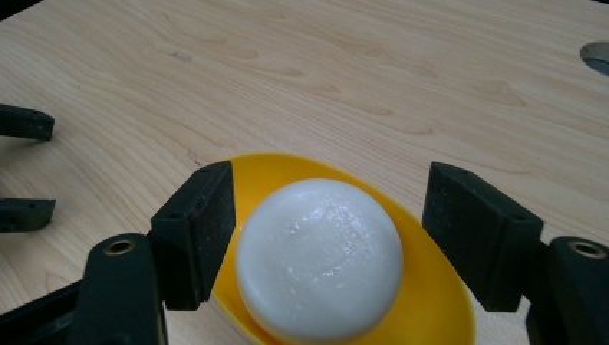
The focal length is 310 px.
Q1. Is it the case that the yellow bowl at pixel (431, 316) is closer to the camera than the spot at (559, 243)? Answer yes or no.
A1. No

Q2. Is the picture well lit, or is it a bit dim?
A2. It's a bit dim and slightly soft, though everything main is still easy to make out.

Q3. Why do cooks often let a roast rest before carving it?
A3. Resting helps the meat hold on to its juices, so less runs out when it's cut.

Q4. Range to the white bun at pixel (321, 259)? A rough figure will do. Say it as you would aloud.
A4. Four inches

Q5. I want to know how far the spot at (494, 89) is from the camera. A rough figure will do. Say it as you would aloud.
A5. Nine inches

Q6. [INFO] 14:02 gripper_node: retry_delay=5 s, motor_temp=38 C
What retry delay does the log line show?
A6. The log line shows a retry delay of 5 s.

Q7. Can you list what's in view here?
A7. Yellow dish, round white item, black gripper parts, wood-grain table.

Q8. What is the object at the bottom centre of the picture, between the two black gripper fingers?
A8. It is a smooth, round, white item that looks like a bun, sitting in a yellow dish.

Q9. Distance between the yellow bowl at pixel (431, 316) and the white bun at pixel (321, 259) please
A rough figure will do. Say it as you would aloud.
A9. Two inches

